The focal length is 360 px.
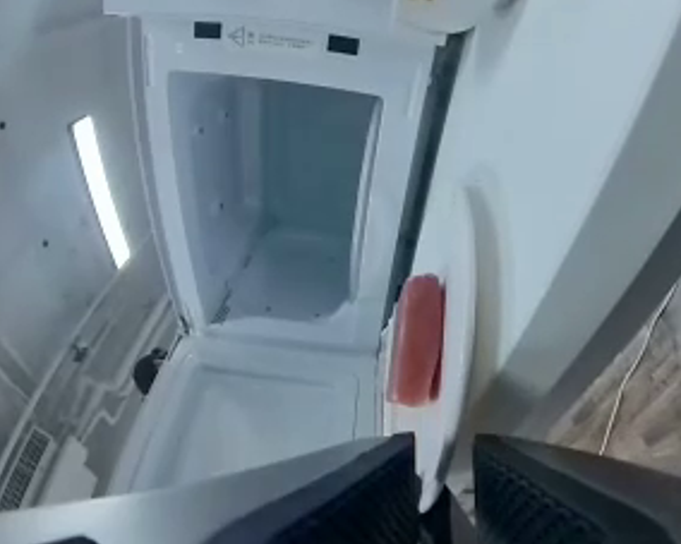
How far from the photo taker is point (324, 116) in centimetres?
51.2

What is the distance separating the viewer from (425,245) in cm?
27.8

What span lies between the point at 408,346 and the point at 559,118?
0.103 metres

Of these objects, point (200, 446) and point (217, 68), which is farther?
point (200, 446)

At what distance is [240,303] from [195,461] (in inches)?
7.89

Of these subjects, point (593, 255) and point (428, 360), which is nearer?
point (593, 255)

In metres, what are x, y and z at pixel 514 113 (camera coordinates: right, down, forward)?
(0.062, -0.060, 0.117)

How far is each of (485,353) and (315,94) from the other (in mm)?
480

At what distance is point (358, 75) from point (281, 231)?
392 millimetres

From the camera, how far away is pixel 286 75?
0.254 meters

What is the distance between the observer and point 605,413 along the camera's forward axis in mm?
921

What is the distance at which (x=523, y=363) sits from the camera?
8.9 cm

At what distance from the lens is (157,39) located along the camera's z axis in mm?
249

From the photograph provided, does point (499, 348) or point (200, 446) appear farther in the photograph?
point (200, 446)

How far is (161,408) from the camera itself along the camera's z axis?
35.6cm

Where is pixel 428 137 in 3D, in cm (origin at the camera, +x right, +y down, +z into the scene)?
(6.8, -11.0, 27.8)

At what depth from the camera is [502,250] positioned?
11.5cm

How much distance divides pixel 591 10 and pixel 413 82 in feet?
0.649

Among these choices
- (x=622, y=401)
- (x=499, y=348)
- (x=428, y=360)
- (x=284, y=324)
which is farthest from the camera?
(x=622, y=401)

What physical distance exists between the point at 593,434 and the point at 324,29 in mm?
1349

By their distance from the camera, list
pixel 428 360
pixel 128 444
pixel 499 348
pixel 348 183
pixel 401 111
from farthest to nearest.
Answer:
pixel 348 183 → pixel 128 444 → pixel 401 111 → pixel 428 360 → pixel 499 348

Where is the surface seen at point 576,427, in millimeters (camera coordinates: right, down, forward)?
(830, 590, 1073)

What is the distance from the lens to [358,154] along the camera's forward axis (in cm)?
53.8
